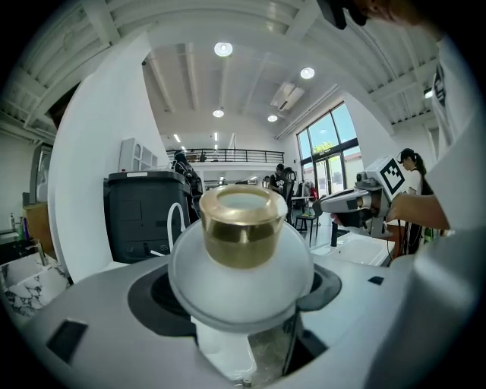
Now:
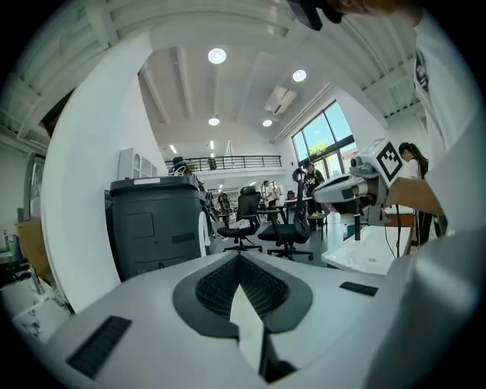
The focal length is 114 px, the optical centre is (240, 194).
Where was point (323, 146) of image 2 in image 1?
[327, 146]
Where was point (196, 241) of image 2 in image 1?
[177, 227]
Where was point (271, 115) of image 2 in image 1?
[277, 111]
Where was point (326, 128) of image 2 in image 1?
[332, 129]
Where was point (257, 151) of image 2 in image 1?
[261, 146]
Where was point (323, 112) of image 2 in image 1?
[330, 112]
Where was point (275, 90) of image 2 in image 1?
[282, 86]
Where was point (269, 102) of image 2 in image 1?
[276, 98]
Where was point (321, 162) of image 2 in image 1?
[323, 162]
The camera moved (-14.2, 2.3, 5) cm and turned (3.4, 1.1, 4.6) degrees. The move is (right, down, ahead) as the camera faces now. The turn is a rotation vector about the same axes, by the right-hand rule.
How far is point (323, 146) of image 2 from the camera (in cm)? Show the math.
In image 1: (327, 146)
Lens distortion: too large to triangulate
Depth by eye: about 394.7 cm
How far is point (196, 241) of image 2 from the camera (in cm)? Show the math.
In image 1: (177, 227)
Lens distortion: too large to triangulate
Depth by eye: about 54.7 cm
